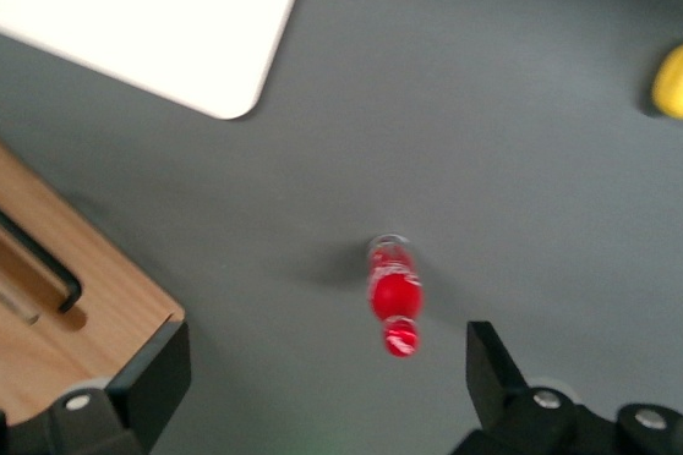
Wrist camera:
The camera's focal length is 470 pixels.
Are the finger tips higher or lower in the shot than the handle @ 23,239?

lower

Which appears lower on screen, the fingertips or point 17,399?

point 17,399

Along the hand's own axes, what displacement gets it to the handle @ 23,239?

left by 11.9 inches, down by 1.9 inches and forward by 11.1 inches

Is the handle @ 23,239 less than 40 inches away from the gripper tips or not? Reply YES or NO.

YES

